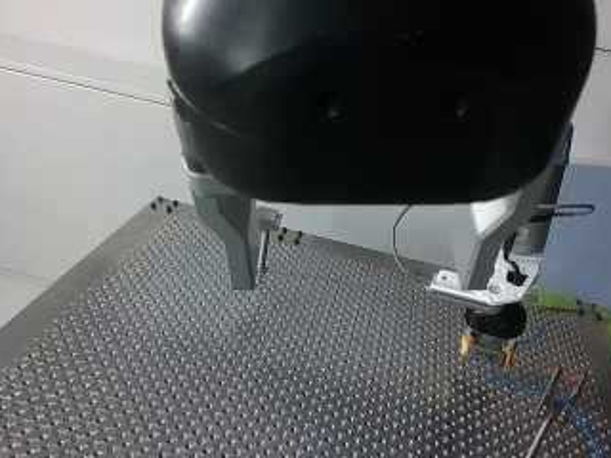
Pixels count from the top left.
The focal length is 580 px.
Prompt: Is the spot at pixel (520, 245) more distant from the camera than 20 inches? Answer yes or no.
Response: Yes

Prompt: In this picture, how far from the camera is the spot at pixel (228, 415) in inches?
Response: 25.7 inches

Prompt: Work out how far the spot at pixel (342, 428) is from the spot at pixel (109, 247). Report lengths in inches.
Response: 18.9 inches

